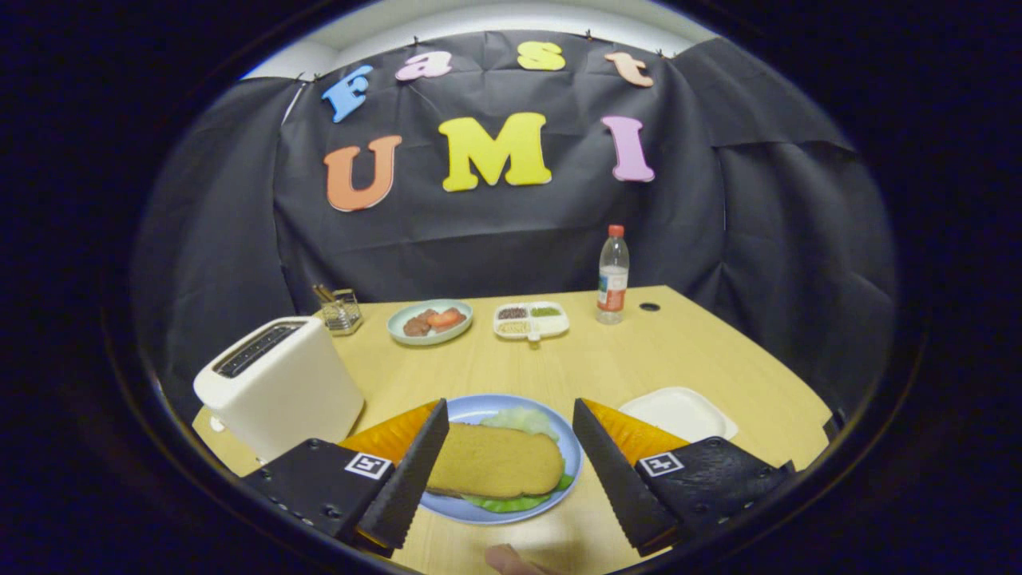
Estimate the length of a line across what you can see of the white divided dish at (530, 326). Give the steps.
Real size ≈ 16.1 cm
Edge pixels: (494, 324), (568, 318)
Apparent size = √((568 − 494)² + (324 − 318)²) = 74 px
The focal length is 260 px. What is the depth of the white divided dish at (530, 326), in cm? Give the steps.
Depth = focal length × real size / apparent size = 260 × 16.1 / 74 = 56.6 cm
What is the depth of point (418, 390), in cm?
35.7
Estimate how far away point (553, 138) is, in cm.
71.4
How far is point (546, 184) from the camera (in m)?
0.770
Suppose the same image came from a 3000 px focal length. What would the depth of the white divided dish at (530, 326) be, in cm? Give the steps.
Depth = focal length × real size / apparent size = 3000 × 16.1 / 74 = 652.7 cm
